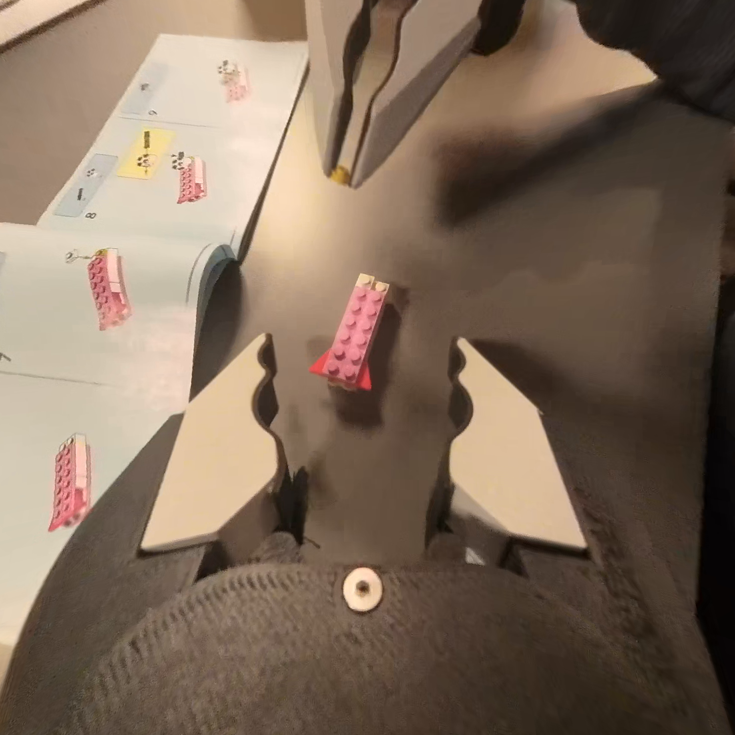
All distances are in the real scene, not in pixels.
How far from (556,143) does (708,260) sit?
0.375ft

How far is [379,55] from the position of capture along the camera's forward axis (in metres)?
0.245

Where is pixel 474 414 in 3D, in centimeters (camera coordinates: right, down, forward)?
(3.0, 1.3, 9.0)

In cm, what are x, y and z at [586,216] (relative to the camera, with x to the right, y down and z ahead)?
(13.1, -9.0, 19.3)

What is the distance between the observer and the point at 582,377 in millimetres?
161

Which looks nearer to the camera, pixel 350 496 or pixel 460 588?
pixel 460 588

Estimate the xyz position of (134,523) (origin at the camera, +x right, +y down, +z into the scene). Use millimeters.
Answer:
(-45, 31, 63)

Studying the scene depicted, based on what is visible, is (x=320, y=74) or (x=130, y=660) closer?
(x=130, y=660)

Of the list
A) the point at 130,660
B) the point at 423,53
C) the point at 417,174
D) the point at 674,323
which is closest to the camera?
the point at 130,660

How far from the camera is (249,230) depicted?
7.71 inches

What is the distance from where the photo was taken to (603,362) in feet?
0.535

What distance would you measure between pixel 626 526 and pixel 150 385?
0.608ft

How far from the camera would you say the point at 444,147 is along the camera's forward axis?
21.4cm

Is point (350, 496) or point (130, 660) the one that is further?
point (350, 496)

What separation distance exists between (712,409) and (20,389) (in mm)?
382

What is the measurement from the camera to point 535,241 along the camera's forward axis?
188mm

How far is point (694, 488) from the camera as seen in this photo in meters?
0.143

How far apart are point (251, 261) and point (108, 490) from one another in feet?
0.486

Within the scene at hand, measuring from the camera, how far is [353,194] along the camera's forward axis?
0.202 metres

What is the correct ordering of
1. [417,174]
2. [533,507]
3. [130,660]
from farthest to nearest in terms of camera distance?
1. [417,174]
2. [533,507]
3. [130,660]

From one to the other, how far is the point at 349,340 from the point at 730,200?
0.353 m

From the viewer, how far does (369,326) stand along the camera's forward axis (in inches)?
6.04

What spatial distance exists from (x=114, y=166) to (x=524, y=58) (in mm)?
300
